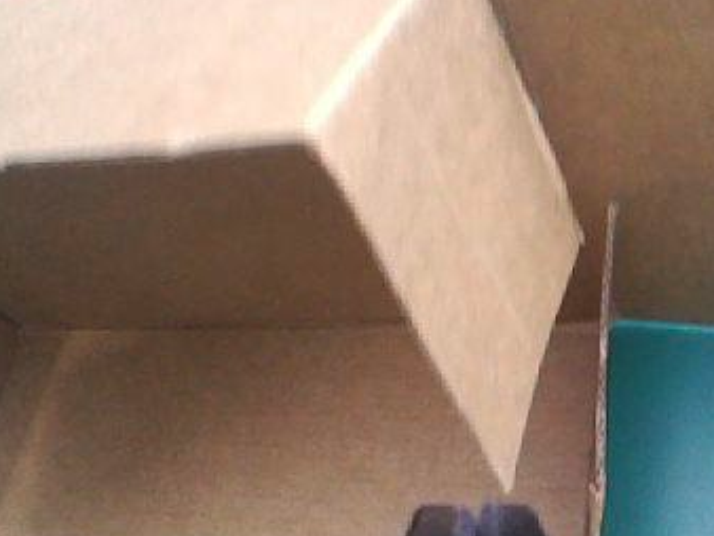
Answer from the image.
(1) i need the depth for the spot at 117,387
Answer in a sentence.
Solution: Looking through the camera, the spot at 117,387 is about 46.3 centimeters away.
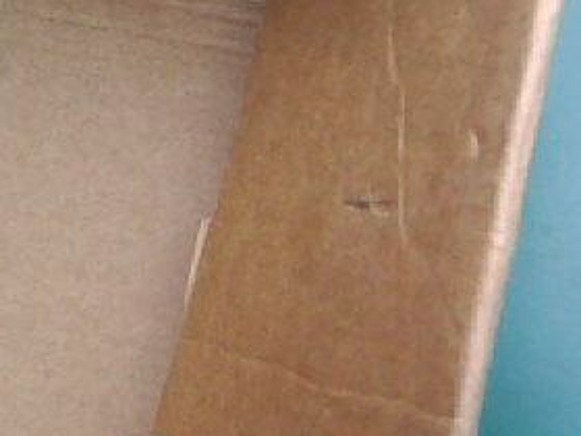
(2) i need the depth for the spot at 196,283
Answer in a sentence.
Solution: Looking through the camera, the spot at 196,283 is about 24.3 centimeters away.
